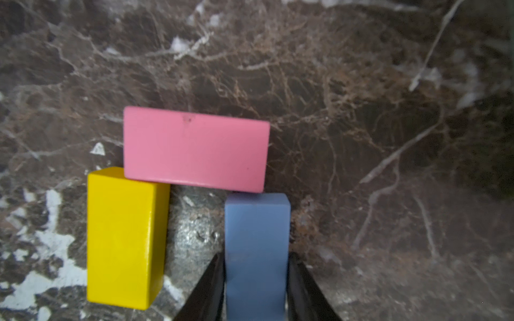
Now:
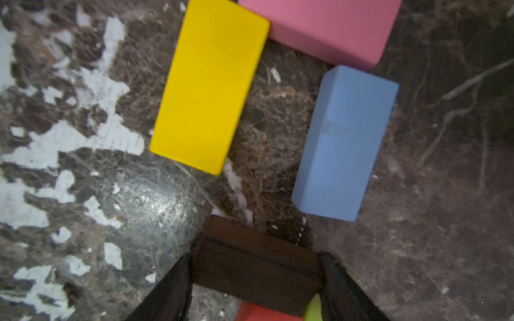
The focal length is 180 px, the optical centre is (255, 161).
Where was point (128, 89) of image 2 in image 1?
[73, 239]
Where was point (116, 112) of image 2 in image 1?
[68, 257]
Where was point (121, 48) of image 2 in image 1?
[61, 210]
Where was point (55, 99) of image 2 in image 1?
[23, 257]
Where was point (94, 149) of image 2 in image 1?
[59, 288]
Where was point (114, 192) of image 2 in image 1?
[81, 317]
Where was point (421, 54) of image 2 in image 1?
[324, 149]
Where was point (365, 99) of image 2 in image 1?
[258, 225]
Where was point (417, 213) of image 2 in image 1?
[367, 292]
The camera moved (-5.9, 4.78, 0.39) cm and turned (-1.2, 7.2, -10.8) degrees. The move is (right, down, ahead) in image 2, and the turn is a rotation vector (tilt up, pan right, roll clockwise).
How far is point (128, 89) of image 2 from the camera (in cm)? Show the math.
Match in image 1: (73, 239)
Lens distortion: small
Without the rotation = (73, 239) rotated by (1.2, -7.2, 10.8) degrees = (8, 204)
Parallax in x = 8 - 128 = -120 px
Pixels from centre = 8 - 255 = -247 px
Depth = (focal length × move right - pixels from centre × move ahead) / parallax = (180 × (-5.9) - (-247) × 0.39) / (-120) = (-1062 - (-96.33)) / (-120) = -965.67 / (-120) = 8.0 cm
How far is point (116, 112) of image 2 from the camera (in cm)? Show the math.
Match in image 1: (68, 257)
Lens distortion: small, but non-square pixels can throw off triangulation
Depth ≈ 8.3 cm
